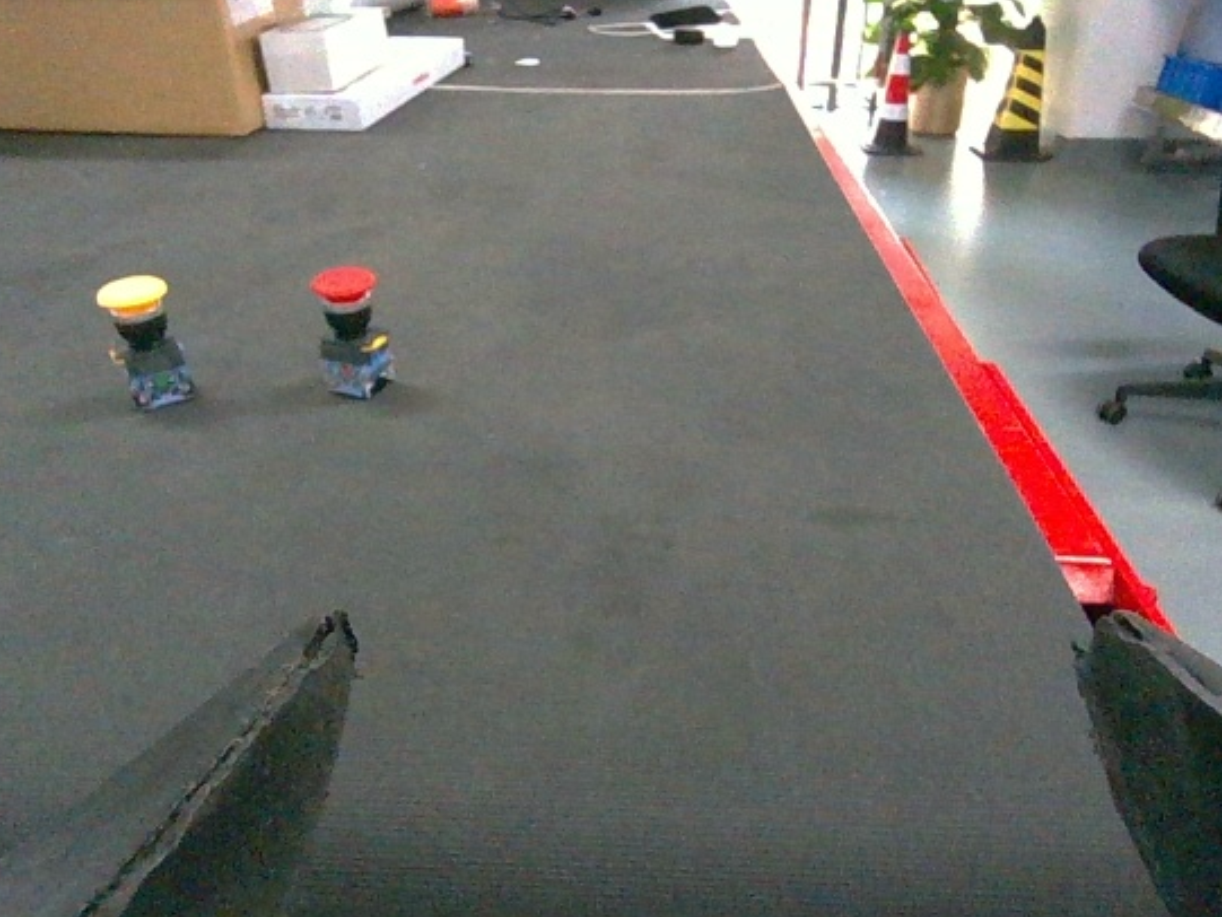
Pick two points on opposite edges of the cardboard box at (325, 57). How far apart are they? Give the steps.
True size ≈ 9.7 cm
Edge pixels: (320, 18), (331, 91)
Apparent size = √((331 − 320)² + (91 − 18)²) = 74 px
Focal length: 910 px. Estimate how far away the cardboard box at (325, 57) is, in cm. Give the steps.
Depth = focal length × true size ÷ apparent size = 910 × 9.7 ÷ 74 = 119.3 cm
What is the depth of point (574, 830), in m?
0.34
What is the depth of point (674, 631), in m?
0.41
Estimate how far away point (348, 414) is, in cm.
57.5
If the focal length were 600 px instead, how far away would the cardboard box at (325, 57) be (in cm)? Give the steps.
Depth = focal length × true size ÷ apparent size = 600 × 9.7 ÷ 74 = 78.6 cm
